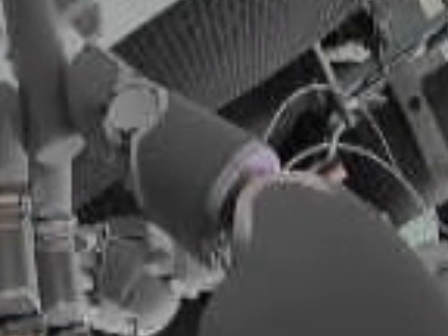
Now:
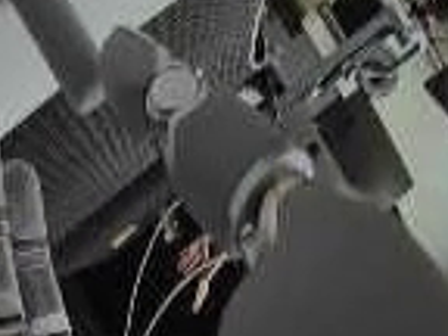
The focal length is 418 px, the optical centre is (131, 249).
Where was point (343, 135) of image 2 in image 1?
[446, 97]
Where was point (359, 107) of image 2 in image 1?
out of view
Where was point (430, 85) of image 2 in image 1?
out of view
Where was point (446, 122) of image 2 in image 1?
out of view
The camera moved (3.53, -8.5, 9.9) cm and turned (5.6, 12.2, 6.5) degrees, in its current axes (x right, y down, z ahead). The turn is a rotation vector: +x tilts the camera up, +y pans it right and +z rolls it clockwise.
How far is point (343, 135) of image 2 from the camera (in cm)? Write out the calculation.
In image 1: (446, 97)
Lens distortion: too large to triangulate
Estimated depth ≈ 116.7 cm
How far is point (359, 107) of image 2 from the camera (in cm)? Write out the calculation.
In image 1: out of view, so can't triangulate
Estimated depth ≈ 114.6 cm
